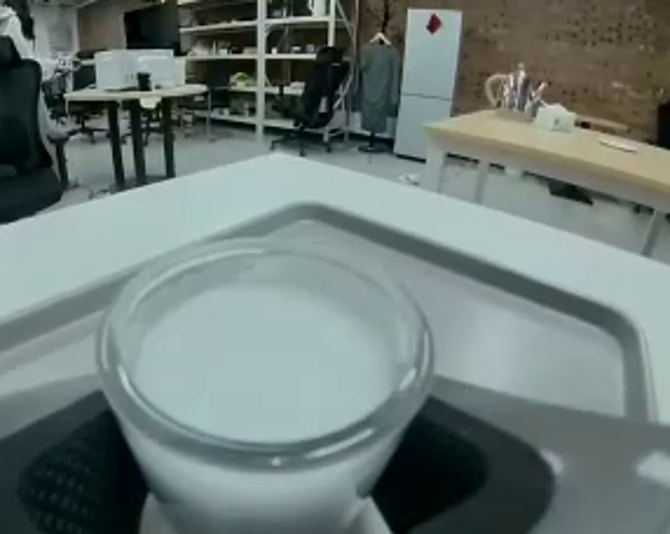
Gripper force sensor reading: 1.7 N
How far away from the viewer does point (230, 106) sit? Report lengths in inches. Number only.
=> 143.6
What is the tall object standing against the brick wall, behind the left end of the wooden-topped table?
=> A refrigerator
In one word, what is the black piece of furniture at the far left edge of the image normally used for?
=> Sitting
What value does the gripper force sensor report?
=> 1.7 N
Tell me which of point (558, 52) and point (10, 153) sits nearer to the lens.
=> point (10, 153)
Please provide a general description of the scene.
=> A glass containing a white liquid is positioned close to the camera, in front of a grey tray resting on a white table. Behind it is a workspace with desks, office chairs, open white shelves and a pale refrigerator against a brick wall.
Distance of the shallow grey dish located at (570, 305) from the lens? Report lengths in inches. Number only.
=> 7.4
